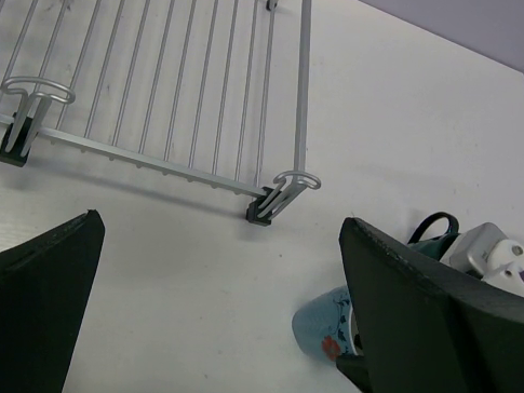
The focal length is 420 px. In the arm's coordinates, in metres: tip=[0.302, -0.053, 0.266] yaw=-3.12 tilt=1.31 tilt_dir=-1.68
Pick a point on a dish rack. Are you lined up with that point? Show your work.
Dish rack: pixel (115, 36)
Going straight down, the gripper lands at: (93, 297)
Gap right in the image ≈ -0.018 m (as if seen from straight overhead; perspective puts the point's pixel right of the landing spot)
Gap up in the image ≈ 0.267 m
Image right, in the arm's axes = (cos(yaw), sin(yaw)) = (cos(-3.12), sin(-3.12)) = (-1.000, -0.022)
Image up, in the arm's axes = (-sin(yaw), cos(yaw)) = (0.022, -1.000)
Move = gap right * image right + gap up * image up = -0.018 * (-1.000, -0.022) + 0.267 * (0.022, -1.000) = (0.024, -0.267) m
Goal = tip + move = (0.302, -0.053) + (0.024, -0.267) = (0.326, -0.320) m
Distance to move = sqrt(0.024^2 + (-0.267)^2) = 0.268 m
Lined up (within 0.02 m)? 0.268 >= 0.02, so no
